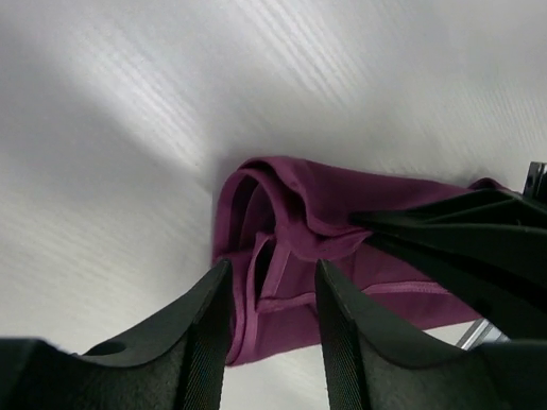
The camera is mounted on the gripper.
viewer distance to the spot at (540, 314) - 15 cm
the spot at (358, 371) ↔ the spot at (511, 297) distance - 12 cm
farther target (the spot at (392, 85), the spot at (153, 259)) - the spot at (392, 85)
the spot at (511, 297) z-depth - 16 cm
the spot at (308, 267) depth value - 22 cm
